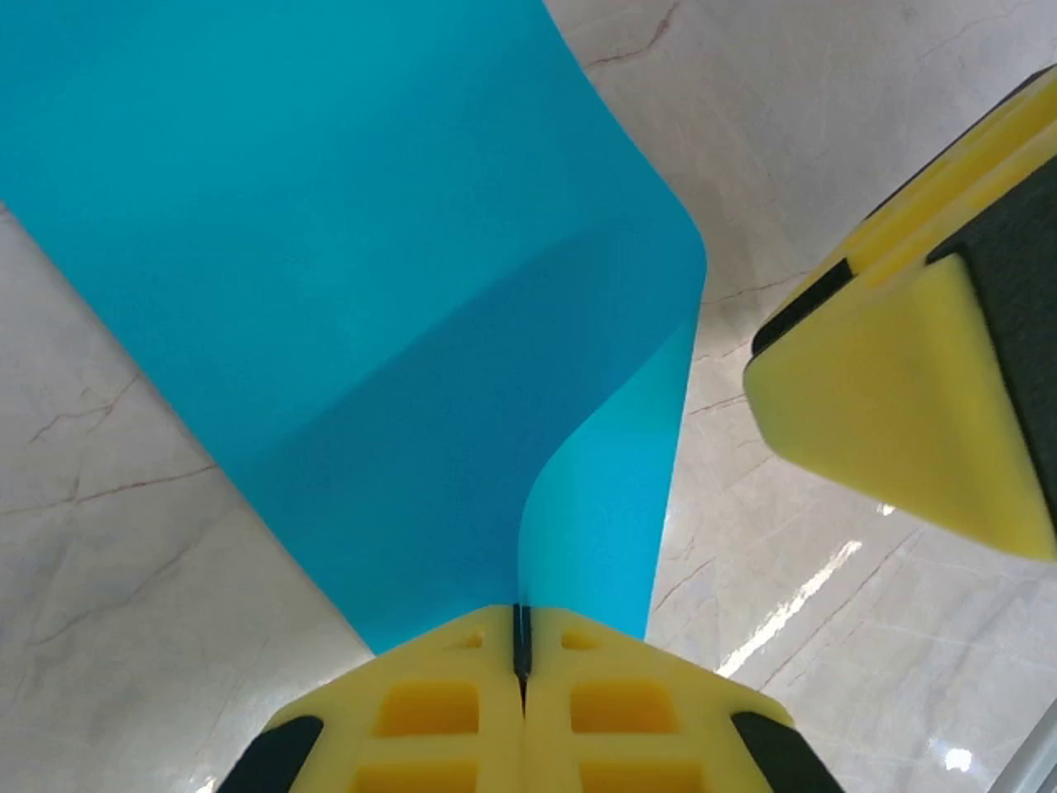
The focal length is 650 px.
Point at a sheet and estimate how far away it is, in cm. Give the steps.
Location: (382, 298)
Opposite edges: (108, 326), (696, 326)
Size in pixels = 696 - 108 = 588 px
True size: about 10.9 cm
Depth = focal length * true size / size in pixels = 650 * 10.9 / 588 = 12.0 cm
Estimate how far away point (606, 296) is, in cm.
13.0
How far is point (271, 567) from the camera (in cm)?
10.8
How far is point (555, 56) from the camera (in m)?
0.123
